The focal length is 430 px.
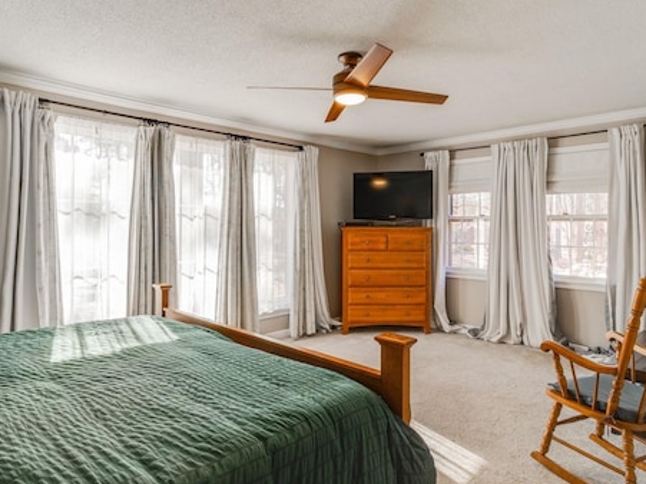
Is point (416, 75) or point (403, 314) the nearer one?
point (416, 75)

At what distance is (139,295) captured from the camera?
146 inches

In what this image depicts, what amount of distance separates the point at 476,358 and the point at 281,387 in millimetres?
3239

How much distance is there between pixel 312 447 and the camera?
1287 millimetres

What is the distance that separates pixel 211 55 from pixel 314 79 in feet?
2.61

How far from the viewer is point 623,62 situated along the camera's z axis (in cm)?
299

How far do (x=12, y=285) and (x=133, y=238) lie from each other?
944mm

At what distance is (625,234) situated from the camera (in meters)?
4.12

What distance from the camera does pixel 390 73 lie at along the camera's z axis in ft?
10.3

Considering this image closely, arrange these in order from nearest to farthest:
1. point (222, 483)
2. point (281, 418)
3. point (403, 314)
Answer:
1. point (222, 483)
2. point (281, 418)
3. point (403, 314)

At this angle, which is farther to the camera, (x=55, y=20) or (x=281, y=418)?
(x=55, y=20)

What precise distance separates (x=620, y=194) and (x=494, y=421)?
268 cm

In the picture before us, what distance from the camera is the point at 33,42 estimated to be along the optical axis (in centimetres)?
257

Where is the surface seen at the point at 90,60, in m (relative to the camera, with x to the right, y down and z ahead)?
(-1.59, -1.24, 2.88)

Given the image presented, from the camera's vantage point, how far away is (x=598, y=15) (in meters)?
2.33

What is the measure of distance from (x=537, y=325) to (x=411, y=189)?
211cm

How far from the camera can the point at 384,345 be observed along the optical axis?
62.2 inches

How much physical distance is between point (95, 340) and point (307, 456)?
145 cm

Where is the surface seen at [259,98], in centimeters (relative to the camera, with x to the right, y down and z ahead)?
(-56, -126, 375)

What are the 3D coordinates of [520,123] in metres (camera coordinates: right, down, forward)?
(2.13, -1.28, 4.72)

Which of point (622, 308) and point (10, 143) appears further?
point (622, 308)

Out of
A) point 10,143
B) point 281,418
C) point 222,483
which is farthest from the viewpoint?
point 10,143

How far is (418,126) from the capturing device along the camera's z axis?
485 cm
